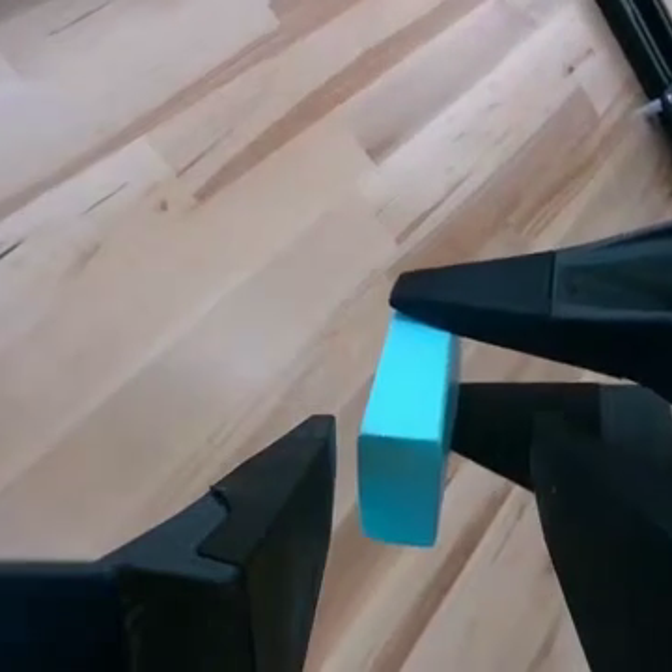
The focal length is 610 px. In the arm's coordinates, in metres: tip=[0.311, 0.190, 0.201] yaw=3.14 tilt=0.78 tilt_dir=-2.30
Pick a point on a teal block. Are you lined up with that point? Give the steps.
Teal block: pixel (407, 445)
Spot straight below the gripper: (433, 447)
Error right in the image ≈ -0.005 m
Error up in the image ≈ 0.000 m
Image right, in the arm's axes = (cos(yaw), sin(yaw)) = (cos(3.14), sin(3.14)) = (-1.000, 0.002)
Image up, in the arm's axes = (-sin(yaw), cos(yaw)) = (-0.002, -1.000)
Move = error right · image right + error up · image up = -0.005 · (-1.000, 0.002) + 0.000 · (-0.002, -1.000) = (0.005, 0.000) m
Target = tip + move = (0.311, 0.190) + (0.005, 0.000) = (0.316, 0.190) m
Distance to move = √(0.005² + 0.000²) = 0.005 m
Lined up (within 0.02 m)? 0.005 < 0.02, so yes
